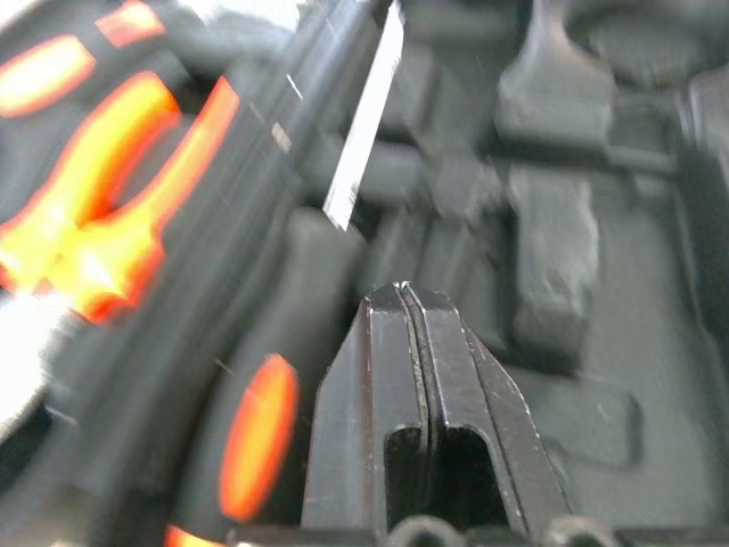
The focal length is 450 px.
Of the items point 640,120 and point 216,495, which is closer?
point 216,495

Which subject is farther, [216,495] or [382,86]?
[382,86]

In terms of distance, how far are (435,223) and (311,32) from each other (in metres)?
0.093

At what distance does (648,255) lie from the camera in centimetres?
12.9

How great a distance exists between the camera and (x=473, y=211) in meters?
0.120

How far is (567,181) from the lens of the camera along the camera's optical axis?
0.404 ft

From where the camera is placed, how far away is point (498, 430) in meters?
0.062

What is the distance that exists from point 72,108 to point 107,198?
43mm

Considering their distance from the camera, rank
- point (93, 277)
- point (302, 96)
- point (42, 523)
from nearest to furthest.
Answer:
point (42, 523), point (93, 277), point (302, 96)

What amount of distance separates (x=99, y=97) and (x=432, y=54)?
4.76 inches

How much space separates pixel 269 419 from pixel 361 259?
47 mm

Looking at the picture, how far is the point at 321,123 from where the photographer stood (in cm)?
14.0

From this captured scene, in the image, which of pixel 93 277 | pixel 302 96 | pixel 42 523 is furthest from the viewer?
pixel 302 96

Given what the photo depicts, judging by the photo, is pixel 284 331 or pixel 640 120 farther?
pixel 640 120

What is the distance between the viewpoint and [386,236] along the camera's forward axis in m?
0.122

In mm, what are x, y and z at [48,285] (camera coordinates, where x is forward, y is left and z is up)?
(117, 83, -3)

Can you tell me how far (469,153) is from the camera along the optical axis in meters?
0.143

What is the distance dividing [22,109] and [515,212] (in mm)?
167

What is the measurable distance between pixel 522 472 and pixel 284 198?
9.3 cm

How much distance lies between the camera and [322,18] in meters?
0.166

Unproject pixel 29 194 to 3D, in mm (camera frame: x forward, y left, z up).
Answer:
(134, 101, 24)

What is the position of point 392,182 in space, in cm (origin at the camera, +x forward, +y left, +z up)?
(12.8, -0.8, 2.6)

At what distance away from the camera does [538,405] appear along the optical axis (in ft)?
0.344
